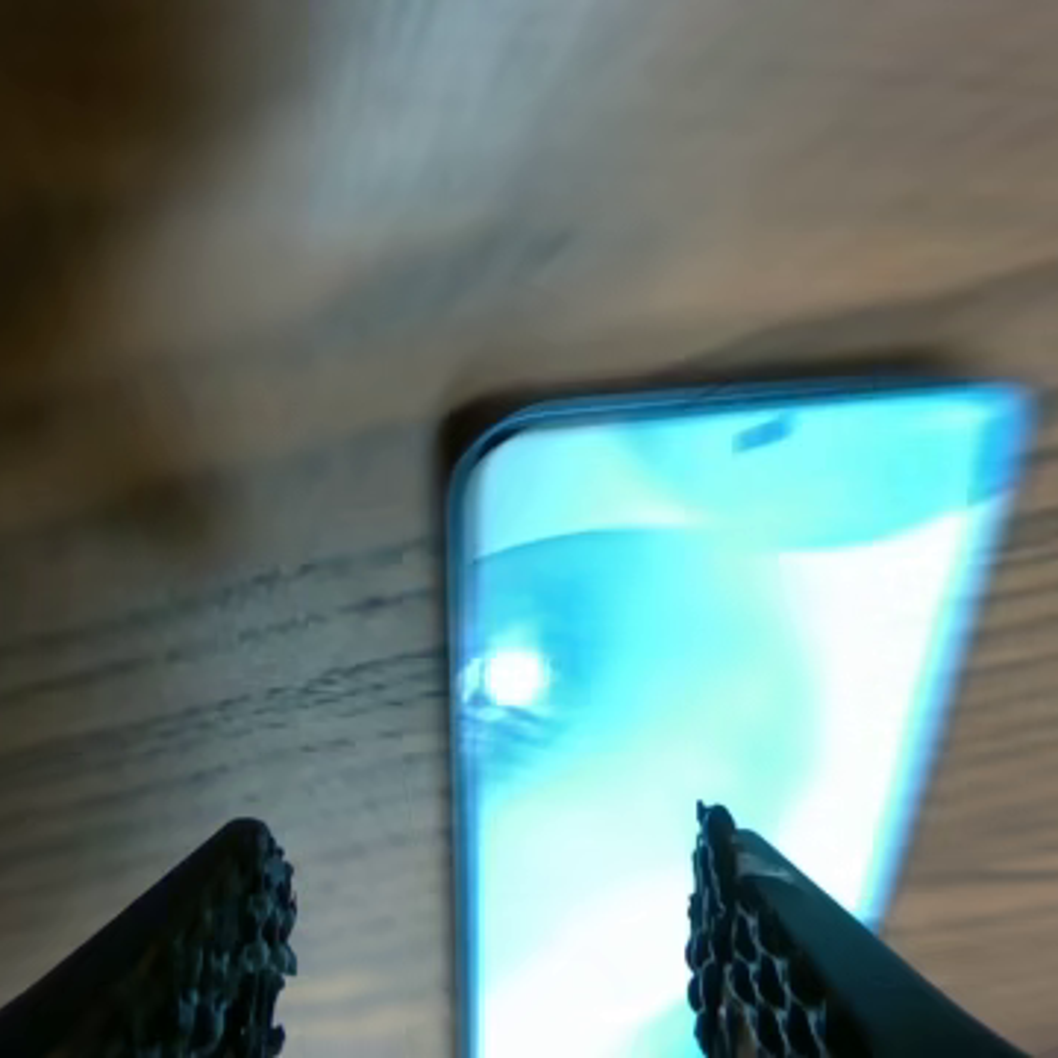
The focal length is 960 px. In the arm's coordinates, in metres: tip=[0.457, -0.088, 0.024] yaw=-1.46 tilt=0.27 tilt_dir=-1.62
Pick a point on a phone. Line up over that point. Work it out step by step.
Phone: pixel (721, 542)
Where the gripper would land: (426, 676)
Offset right in the image ~ 0.037 m
Offset up in the image ~ 0.017 m
Image right, in the arm's axes = (cos(yaw), sin(yaw)) = (cos(-1.46), sin(-1.46)) = (0.111, -0.994)
Image up, in the arm's axes = (-sin(yaw), cos(yaw)) = (0.994, 0.111)
Move = offset right * image right + offset up * image up = 0.037 * (0.111, -0.994) + 0.017 * (0.994, 0.111) = (0.021, -0.035) m
New position = tip + move = (0.457, -0.088) + (0.021, -0.035) = (0.478, -0.123) m
Distance to move = sqrt(0.021**2 + (-0.035)**2) = 0.041 m
Lined up to begin with (within 0.02 m)? 0.041 >= 0.02, so no
